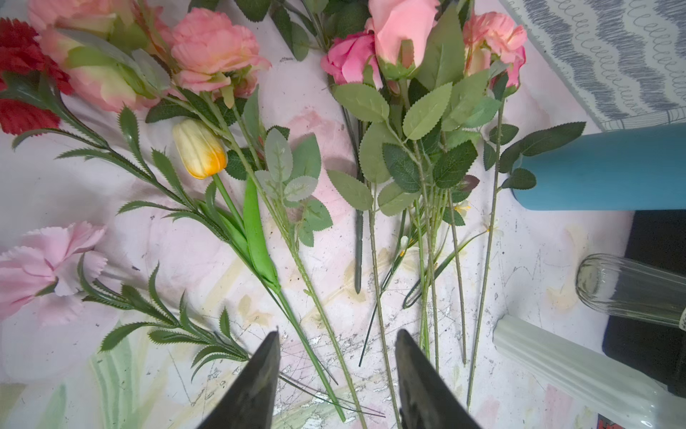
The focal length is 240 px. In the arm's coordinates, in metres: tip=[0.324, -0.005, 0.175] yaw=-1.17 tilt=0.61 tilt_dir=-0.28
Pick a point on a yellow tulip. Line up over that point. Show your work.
Yellow tulip: pixel (200, 149)
Spot straight below the gripper: (274, 261)
Offset right in the picture ≈ -0.061 m
Offset up in the picture ≈ 0.093 m
Picture right, in the arm's axes = (cos(yaw), sin(yaw)) = (cos(-1.17), sin(-1.17)) = (0.390, -0.921)
Picture up, in the arm's axes = (-sin(yaw), cos(yaw)) = (0.921, 0.390)
Move = offset right × picture right + offset up × picture up = -0.061 × (0.390, -0.921) + 0.093 × (0.921, 0.390) = (0.062, 0.092) m
Target = tip + move = (0.324, -0.005) + (0.062, 0.092) = (0.386, 0.087) m
Length of the move = √(0.062² + 0.092²) = 0.111 m
Lined up before moving (within 0.02 m)? 0.111 ≥ 0.02, so no
